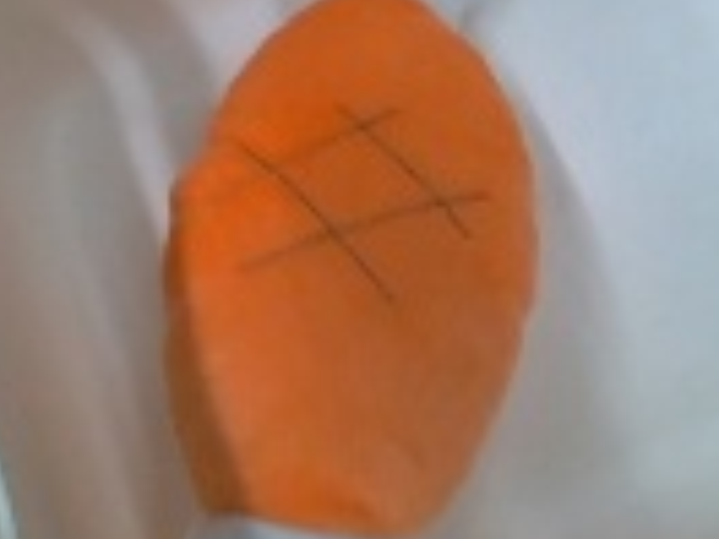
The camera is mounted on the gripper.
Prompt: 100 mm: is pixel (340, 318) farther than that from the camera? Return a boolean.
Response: True

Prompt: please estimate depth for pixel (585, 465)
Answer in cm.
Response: About 28.2 cm.

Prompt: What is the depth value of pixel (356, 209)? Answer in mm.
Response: About 229 mm.

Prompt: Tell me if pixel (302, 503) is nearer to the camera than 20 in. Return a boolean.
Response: True

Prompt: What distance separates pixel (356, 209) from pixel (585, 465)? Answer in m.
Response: About 0.094 m.

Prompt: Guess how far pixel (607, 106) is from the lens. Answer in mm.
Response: About 302 mm.

